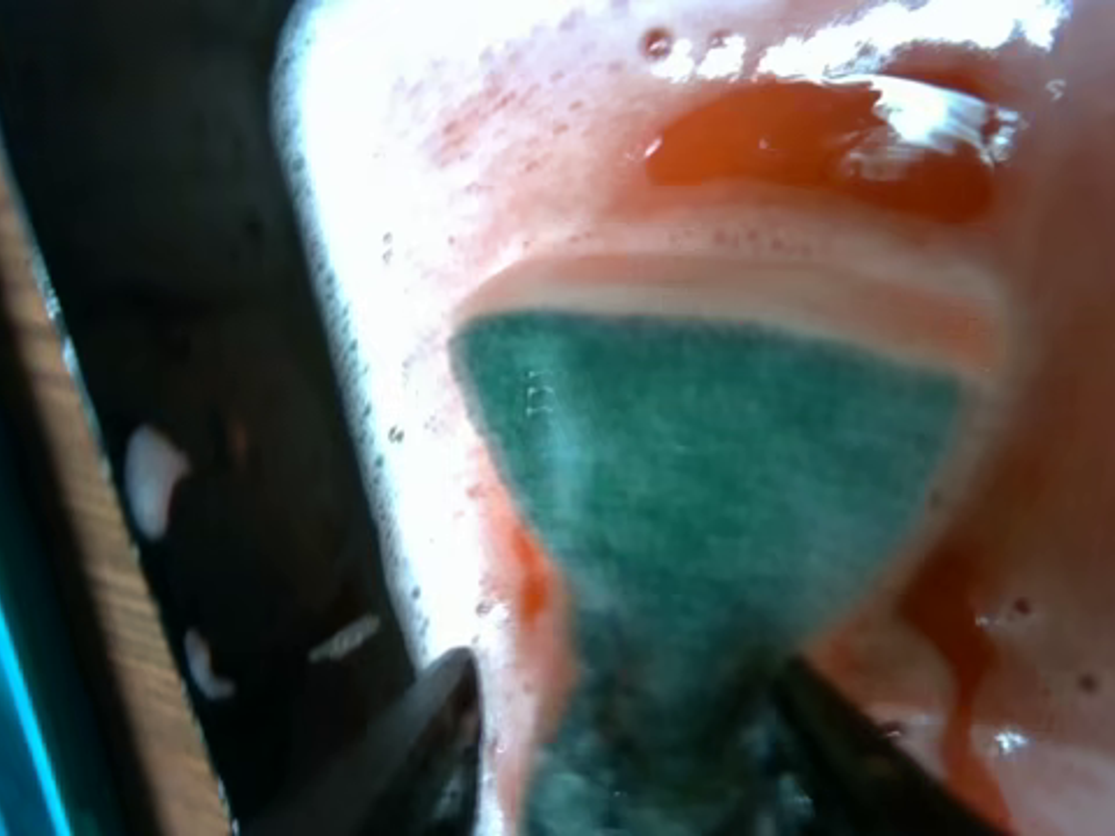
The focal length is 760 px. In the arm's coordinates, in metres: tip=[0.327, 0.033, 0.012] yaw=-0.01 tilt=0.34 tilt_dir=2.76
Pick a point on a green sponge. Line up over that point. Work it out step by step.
Green sponge: pixel (716, 451)
Spot straight below the gripper: (619, 690)
Offset right in the image ≈ 0.012 m
Offset up in the image ≈ 0.035 m
Image right, in the arm's axes = (cos(yaw), sin(yaw)) = (cos(-0.01), sin(-0.01)) = (1.000, -0.010)
Image up, in the arm's axes = (-sin(yaw), cos(yaw)) = (0.010, 1.000)
Move = offset right × image right + offset up × image up = 0.012 × (1.000, -0.010) + 0.035 × (0.010, 1.000) = (0.012, 0.035) m
Goal = tip + move = (0.327, 0.033) + (0.012, 0.035) = (0.339, 0.068) m
Length of the move = √(0.012² + 0.035²) = 0.037 m
Lined up already (within 0.02 m)? 0.037 ≥ 0.02, so no
